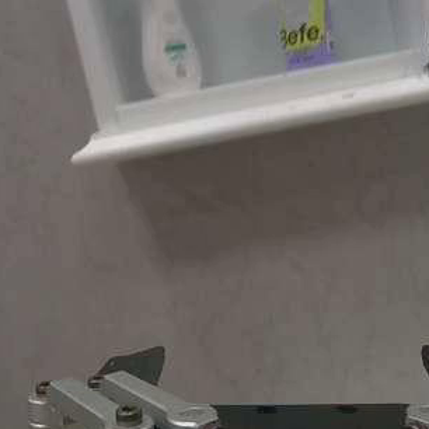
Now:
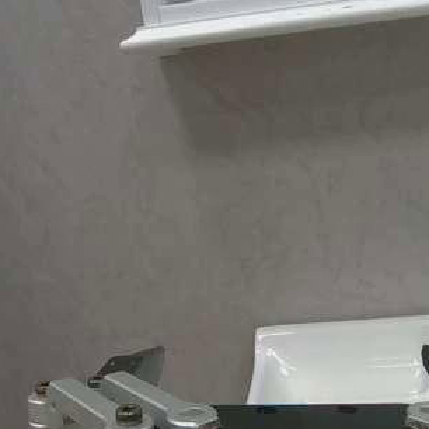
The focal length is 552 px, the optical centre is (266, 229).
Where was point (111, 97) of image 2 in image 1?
[59, 205]
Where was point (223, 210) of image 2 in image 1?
[205, 324]
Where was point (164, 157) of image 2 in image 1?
[130, 269]
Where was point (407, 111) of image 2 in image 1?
[408, 195]
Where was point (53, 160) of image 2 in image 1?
out of view
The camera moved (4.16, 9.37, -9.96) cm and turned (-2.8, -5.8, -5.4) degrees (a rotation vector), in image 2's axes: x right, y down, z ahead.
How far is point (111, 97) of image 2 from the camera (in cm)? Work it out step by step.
Same point in image 1: (59, 205)
Lens distortion: small
Corrected for the turn = (59, 205) rotated by (2.8, 5.8, 5.4) degrees = (124, 163)
Parallax in y = 163 - 97 = 66 px
Pixels from centre = 163 - 229 = -66 px
Depth = (focal length * move down - pixels from centre * move ahead) / parallax = (552 * 9.37 - (-66) * (-9.96)) / 66 = (5172.24 - 657.36) / 66 = 4514.88 / 66 = 68.4 cm
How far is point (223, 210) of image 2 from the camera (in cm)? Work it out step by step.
Same point in image 1: (205, 324)
Lens distortion: small
Corrected for the turn = (205, 324) rotated by (2.8, 5.8, 5.4) degrees = (254, 292)
Parallax in y = 292 - 210 = 82 px
Pixels from centre = 292 - 229 = 63 px
Depth = (focal length * move down - pixels from centre * move ahead) / parallax = (552 * 9.37 - 63 * (-9.96)) / 82 = (5172.24 - (-627.48)) / 82 = 5799.72 / 82 = 70.7 cm
